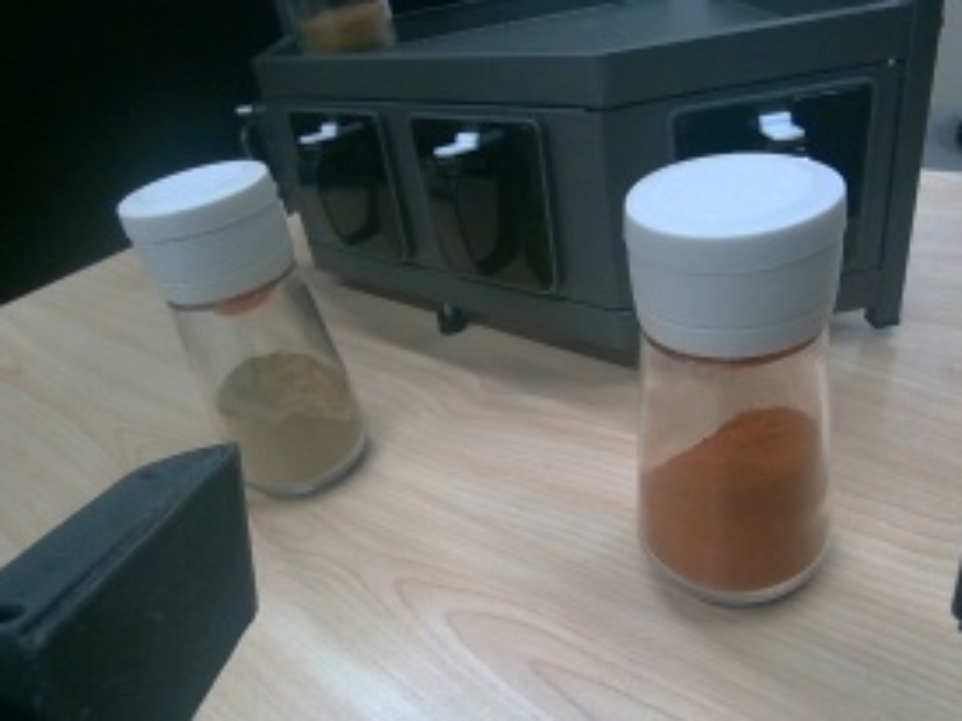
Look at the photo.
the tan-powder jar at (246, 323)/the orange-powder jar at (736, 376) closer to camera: The orange-powder jar.
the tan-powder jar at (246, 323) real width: 0.056 m.
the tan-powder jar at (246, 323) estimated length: 0.144 m.
